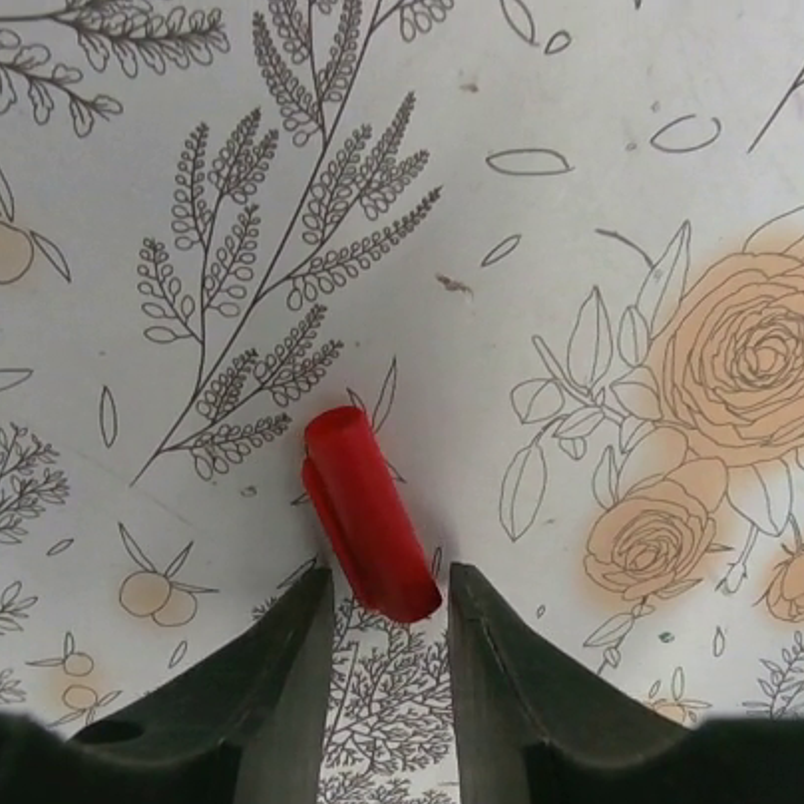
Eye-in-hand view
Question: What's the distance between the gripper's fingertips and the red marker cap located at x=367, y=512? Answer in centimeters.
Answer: 1.9

